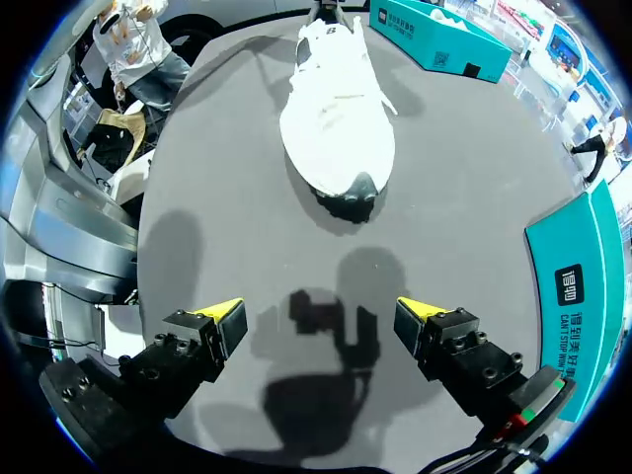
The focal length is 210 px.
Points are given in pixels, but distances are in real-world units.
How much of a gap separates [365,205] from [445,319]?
7.28 inches

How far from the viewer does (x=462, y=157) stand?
0.843 ft

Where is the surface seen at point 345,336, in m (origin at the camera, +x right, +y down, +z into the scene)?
(0.026, 0.114, 0.198)

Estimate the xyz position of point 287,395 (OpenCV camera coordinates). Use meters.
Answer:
(-0.037, 0.189, 0.177)

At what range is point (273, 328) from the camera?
20.5cm

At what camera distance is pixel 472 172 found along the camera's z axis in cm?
24.8

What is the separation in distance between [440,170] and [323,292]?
0.23m

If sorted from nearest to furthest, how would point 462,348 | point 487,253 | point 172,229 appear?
1. point 462,348
2. point 487,253
3. point 172,229

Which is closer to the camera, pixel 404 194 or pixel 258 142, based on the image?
pixel 404 194

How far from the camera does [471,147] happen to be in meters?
0.26

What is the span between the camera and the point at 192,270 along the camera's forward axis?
0.759 feet

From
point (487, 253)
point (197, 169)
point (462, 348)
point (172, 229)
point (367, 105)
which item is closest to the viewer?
point (462, 348)

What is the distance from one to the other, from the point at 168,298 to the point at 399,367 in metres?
0.30

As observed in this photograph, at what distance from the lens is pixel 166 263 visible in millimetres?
237

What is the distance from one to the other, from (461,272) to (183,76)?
133.2 centimetres

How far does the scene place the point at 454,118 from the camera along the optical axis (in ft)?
0.93

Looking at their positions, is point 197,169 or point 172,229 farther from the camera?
point 197,169

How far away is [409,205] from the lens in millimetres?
239

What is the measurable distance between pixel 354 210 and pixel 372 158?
79 millimetres

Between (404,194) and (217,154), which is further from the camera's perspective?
(217,154)

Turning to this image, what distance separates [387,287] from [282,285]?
0.372 feet

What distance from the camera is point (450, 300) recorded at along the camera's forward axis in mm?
198

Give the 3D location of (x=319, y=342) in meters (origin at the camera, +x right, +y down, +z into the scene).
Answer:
(-0.001, 0.121, 0.197)
